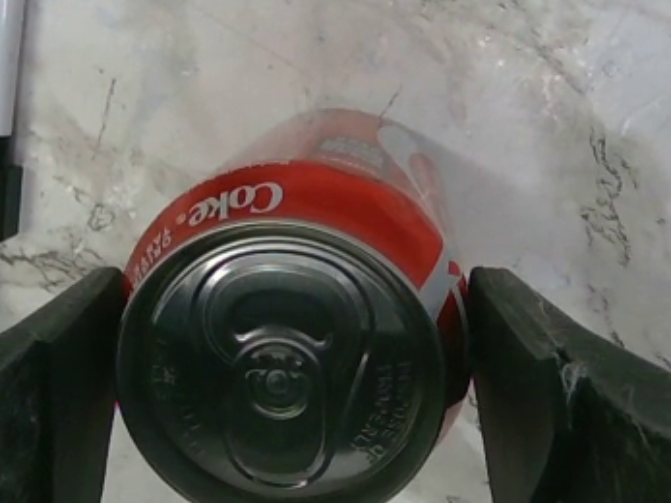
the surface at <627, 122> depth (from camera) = 21.8 centimeters
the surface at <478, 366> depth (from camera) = 13.7 centimeters
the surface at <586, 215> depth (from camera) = 22.7 centimeters
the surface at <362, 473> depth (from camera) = 12.6 centimeters
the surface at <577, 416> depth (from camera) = 8.9 centimeters
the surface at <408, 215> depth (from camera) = 12.8 centimeters
